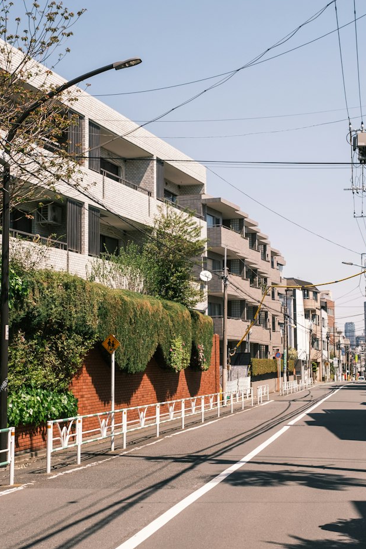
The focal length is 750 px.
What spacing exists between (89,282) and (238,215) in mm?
36043

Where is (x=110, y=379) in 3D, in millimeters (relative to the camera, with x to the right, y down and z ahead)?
(-2314, 3384, 24099)

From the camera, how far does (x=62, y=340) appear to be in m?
19.9

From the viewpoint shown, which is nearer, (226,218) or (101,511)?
(101,511)

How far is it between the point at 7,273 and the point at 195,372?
23475 millimetres

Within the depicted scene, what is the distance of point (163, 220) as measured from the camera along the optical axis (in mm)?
36156

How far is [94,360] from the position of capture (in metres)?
23.6

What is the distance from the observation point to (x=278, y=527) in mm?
8995

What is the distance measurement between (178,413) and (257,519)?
2285 cm

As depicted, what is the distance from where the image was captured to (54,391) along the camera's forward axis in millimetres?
19488

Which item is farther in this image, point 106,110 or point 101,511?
point 106,110

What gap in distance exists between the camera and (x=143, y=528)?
9.01 metres

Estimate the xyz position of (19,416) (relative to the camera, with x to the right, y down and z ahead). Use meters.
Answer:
(-3.70, 3.22, 17.03)

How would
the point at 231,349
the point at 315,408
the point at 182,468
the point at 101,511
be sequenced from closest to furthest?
the point at 101,511, the point at 182,468, the point at 315,408, the point at 231,349

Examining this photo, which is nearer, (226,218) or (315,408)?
(315,408)

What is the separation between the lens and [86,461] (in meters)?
16.0

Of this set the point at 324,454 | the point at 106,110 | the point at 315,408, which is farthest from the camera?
the point at 315,408

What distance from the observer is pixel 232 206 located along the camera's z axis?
53.4 m

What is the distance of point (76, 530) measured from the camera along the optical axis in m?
8.91

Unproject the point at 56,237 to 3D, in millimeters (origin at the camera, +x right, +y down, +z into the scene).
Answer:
(-4738, -1394, 28145)

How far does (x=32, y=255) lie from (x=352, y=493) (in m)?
13.2

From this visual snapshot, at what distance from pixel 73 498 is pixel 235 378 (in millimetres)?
43138

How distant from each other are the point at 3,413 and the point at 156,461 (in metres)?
3.29
